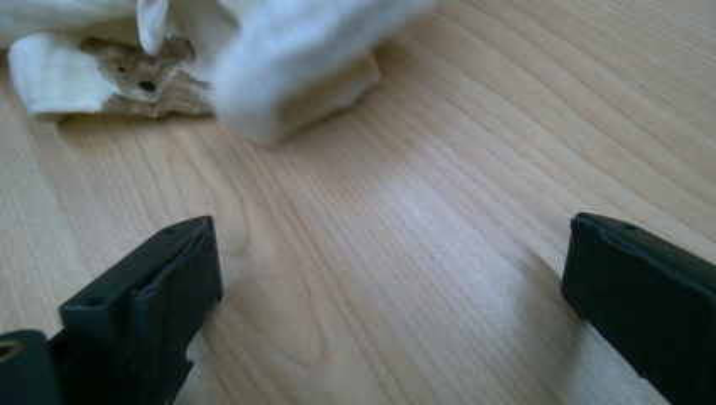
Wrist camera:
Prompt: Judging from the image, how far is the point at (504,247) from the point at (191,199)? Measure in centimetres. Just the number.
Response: 9.1

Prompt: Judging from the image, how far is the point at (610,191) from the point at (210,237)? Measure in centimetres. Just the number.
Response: 11.3

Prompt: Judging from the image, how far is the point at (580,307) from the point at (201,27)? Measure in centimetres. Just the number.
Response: 13.3

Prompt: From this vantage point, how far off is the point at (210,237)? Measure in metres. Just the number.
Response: 0.078

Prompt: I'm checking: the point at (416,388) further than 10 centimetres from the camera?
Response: no

